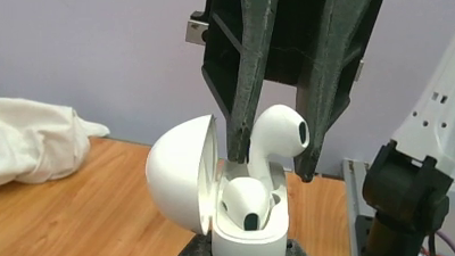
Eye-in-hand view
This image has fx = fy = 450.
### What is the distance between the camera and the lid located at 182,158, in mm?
I'd estimate 114mm.

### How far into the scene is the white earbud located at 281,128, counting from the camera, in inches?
Close to 4.9in.

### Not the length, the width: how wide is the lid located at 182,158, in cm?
I'd estimate 1.9cm.

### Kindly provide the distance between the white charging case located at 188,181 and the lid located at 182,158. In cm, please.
Somewhere around 0.7cm.

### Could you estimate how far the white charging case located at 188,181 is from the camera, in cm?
Depth: 11.1cm.

